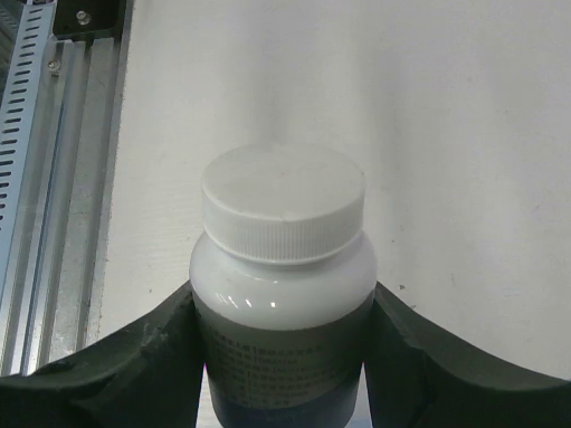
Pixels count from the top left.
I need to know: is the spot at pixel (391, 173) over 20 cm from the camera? Yes.
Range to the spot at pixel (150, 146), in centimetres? 38.2 cm.
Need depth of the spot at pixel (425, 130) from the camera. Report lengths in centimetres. 35.2 cm.
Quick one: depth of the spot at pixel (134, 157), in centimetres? 38.0 cm.
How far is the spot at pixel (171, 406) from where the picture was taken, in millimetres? 96 mm.
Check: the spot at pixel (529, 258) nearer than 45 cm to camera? Yes.
